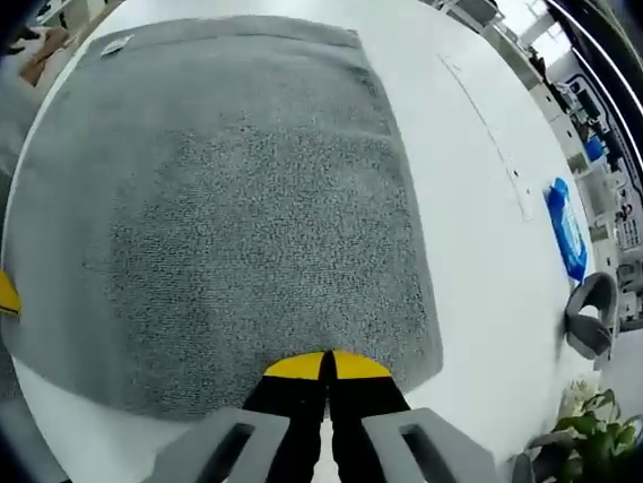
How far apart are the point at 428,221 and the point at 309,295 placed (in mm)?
101

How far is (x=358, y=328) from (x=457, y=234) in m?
0.108

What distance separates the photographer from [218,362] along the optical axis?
10.2 centimetres

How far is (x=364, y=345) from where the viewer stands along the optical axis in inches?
4.95

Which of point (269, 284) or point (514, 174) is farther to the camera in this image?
point (514, 174)

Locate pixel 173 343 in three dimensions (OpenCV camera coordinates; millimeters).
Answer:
(-75, 51, 96)

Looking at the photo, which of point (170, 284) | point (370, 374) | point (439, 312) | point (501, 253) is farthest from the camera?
point (501, 253)

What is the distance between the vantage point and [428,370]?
13.4cm

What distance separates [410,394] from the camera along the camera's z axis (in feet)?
0.416

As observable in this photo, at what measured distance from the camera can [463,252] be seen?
16.4 cm

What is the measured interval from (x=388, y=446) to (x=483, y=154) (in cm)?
27.8

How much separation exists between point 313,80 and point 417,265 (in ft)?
0.537

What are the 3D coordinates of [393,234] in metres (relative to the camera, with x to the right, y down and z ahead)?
(0.046, -0.004, 0.148)

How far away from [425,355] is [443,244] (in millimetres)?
80

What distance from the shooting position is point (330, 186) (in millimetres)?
144

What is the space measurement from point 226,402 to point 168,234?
0.094 meters

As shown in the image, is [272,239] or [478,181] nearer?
[272,239]

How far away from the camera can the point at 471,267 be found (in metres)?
0.163

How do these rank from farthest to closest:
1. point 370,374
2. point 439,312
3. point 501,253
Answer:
1. point 501,253
2. point 439,312
3. point 370,374

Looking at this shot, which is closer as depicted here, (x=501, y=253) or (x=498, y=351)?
(x=498, y=351)

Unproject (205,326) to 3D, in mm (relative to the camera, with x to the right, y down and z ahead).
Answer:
(-59, 43, 105)

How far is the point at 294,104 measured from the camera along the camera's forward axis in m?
0.152

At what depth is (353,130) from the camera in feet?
0.526
